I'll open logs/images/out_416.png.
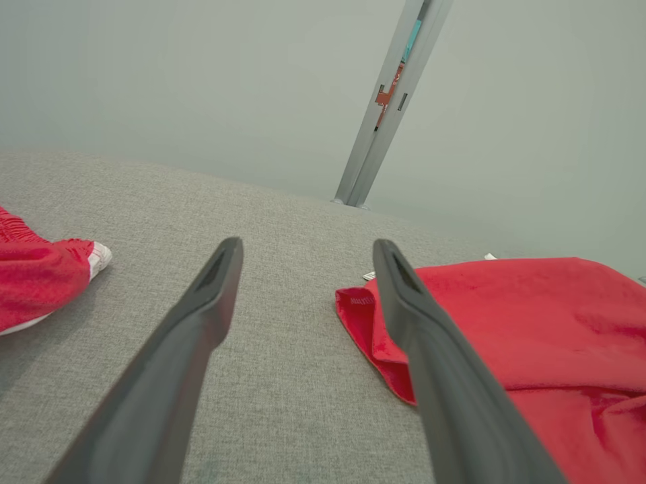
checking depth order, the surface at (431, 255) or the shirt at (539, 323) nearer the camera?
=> the shirt at (539, 323)
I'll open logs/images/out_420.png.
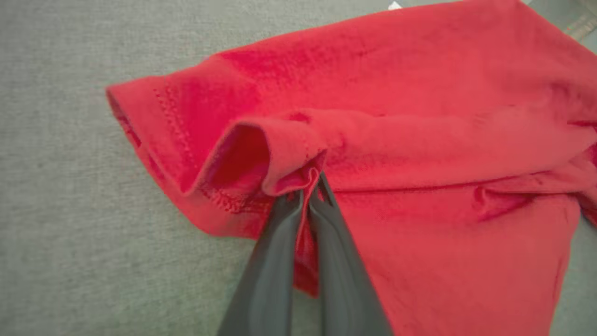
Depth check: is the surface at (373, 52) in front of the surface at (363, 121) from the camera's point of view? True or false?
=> false
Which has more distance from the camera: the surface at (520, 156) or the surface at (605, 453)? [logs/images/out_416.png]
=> the surface at (520, 156)
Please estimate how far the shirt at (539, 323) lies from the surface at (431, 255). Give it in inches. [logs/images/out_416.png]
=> 5 inches
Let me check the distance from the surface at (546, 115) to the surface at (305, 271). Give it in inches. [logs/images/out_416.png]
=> 28 inches
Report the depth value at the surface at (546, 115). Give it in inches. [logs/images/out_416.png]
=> 29 inches
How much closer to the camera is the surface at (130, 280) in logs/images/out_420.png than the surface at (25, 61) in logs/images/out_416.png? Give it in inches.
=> 18 inches
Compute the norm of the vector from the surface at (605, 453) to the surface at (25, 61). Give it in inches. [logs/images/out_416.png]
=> 37 inches
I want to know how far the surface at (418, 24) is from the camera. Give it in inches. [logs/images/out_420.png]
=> 7 inches
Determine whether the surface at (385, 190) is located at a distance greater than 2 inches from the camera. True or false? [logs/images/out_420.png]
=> true
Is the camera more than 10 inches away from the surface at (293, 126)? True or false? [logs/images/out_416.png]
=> true
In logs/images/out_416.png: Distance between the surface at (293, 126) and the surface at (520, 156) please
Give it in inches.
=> 21 inches
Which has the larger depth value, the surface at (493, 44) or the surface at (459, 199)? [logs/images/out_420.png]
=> the surface at (493, 44)
